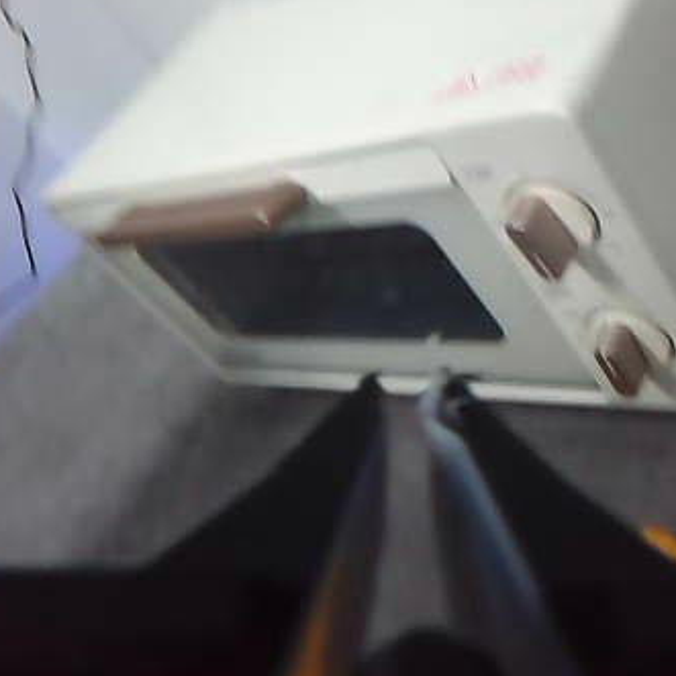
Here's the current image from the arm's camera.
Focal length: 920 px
**Give me the fingertip distance to the oven at (460, 139). Use centimeters. Roughly is fine.**
22

